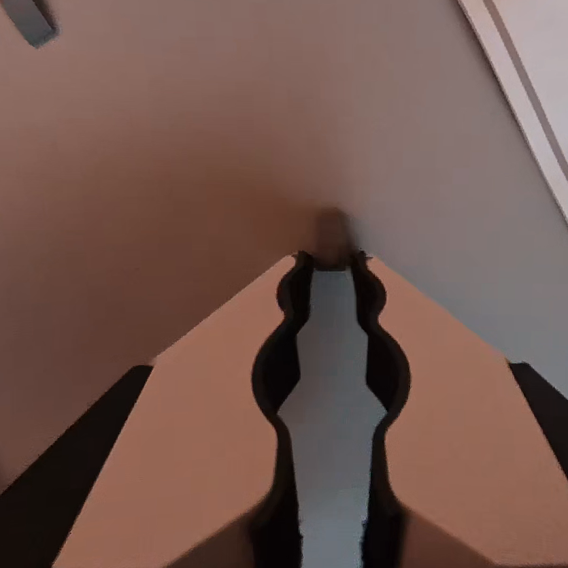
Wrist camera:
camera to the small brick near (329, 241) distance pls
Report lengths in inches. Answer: approx. 6.1 inches
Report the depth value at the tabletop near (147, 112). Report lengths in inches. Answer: approx. 6.4 inches
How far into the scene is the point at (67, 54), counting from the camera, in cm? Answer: approx. 16.4 centimeters
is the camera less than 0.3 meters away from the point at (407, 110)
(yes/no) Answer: yes
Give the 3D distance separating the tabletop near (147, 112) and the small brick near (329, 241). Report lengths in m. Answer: approx. 0.063 meters
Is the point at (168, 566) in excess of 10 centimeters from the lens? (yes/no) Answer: no
